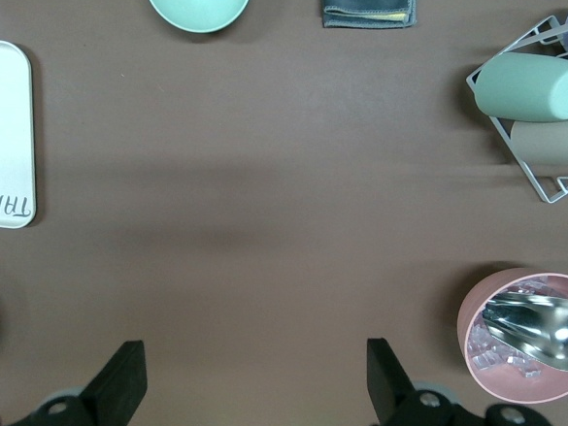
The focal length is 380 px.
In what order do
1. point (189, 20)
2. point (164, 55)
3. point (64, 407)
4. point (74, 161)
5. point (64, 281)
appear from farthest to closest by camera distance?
point (64, 281) > point (74, 161) > point (164, 55) > point (189, 20) > point (64, 407)

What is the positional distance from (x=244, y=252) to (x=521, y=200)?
42.2 cm

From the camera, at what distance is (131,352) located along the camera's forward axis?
0.14 meters

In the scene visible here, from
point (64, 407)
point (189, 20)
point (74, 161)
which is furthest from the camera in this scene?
point (74, 161)

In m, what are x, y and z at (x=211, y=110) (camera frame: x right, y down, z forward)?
(-0.103, -0.146, 0.529)

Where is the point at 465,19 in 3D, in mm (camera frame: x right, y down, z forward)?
(245, -260, 500)

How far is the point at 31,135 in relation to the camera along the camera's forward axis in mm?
532

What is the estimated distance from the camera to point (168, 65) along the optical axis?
0.52m

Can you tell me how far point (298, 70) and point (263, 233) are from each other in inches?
9.44

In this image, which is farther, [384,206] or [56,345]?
[56,345]

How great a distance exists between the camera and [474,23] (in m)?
0.50

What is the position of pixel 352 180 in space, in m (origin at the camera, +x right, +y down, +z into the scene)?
(0.101, -0.047, 0.551)

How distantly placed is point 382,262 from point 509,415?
493 mm

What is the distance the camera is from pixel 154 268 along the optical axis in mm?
583

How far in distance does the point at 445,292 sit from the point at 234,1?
522 mm

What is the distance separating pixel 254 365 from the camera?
620 mm

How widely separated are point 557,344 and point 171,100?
0.62 meters

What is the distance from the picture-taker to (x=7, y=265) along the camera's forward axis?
0.58m

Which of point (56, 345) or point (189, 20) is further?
point (56, 345)

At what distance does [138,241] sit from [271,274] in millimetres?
210

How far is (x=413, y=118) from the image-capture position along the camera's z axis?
0.53 meters

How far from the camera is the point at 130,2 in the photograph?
1.631 ft

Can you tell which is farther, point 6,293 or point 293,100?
point 6,293
